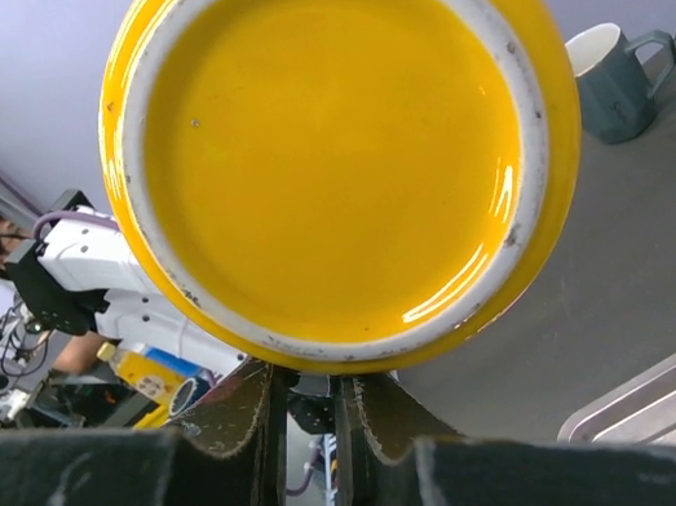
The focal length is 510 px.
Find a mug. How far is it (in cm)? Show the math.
Pixel: (617, 92)
Edge pixels: (616, 24), (639, 133)
Size in the image = sqrt((639 - 616)**2 + (133 - 24)**2) = 111 px
True size ~ 11.9 cm
Distance from the camera = focal length * true size / size in the image = 510 * 11.9 / 111 = 54.7 cm
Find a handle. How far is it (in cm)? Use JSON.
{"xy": [657, 36], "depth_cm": 47.9}
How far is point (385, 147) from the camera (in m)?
0.083
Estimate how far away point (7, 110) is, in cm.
67.8
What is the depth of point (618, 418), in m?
0.394
